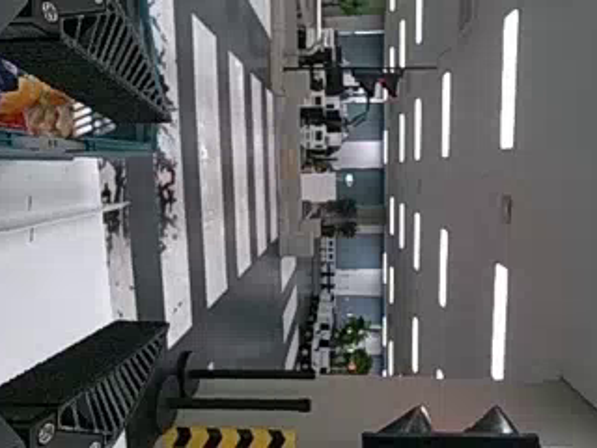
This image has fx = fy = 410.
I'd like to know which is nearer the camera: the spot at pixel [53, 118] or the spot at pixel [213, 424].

the spot at pixel [53, 118]

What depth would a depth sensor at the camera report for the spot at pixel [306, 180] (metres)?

8.70 metres

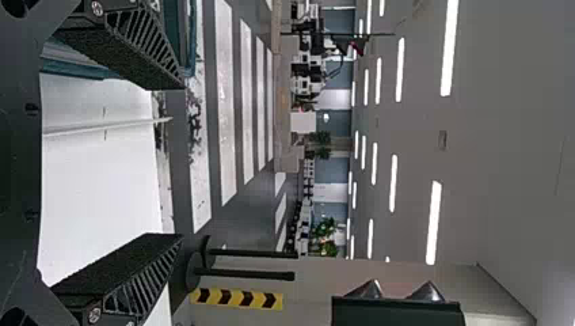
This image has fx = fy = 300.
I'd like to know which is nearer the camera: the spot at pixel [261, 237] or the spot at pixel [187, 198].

the spot at pixel [187, 198]

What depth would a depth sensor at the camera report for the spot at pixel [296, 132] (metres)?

9.06 metres

